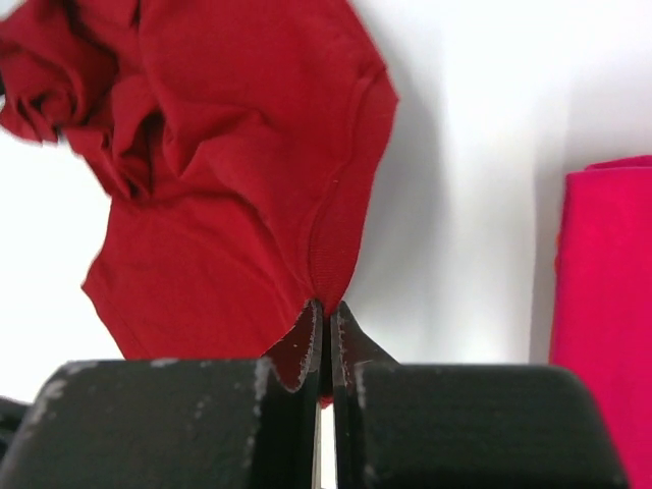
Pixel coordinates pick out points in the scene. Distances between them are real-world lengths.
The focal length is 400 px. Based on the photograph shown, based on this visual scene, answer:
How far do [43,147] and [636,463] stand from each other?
51.8 cm

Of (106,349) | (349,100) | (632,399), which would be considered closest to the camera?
(632,399)

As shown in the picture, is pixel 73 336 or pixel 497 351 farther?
pixel 73 336

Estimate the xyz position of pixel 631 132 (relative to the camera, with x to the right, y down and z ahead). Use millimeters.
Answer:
(164, -62, 215)

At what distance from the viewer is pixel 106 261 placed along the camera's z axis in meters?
0.350

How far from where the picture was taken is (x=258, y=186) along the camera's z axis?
268 millimetres

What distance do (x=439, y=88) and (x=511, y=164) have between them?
66 mm

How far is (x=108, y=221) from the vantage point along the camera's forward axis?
0.348 meters

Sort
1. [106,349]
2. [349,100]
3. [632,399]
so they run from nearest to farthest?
[632,399]
[349,100]
[106,349]

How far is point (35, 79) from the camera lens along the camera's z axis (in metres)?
0.328

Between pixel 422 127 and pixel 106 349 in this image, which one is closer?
pixel 422 127

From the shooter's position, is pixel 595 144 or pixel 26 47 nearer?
pixel 595 144

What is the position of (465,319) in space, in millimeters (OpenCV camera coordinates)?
(86, 46, 254)

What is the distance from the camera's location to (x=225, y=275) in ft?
0.995

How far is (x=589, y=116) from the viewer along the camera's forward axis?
22.2 centimetres

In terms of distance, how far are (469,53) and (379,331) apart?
0.616 feet

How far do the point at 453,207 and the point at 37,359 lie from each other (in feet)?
1.465

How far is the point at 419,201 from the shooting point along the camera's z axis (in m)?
0.260

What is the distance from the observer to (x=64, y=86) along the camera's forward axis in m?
0.334

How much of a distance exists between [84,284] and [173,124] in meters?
0.186

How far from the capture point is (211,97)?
0.298m

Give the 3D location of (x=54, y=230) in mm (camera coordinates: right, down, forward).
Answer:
(-276, -16, 394)

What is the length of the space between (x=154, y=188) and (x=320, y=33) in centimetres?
18.1
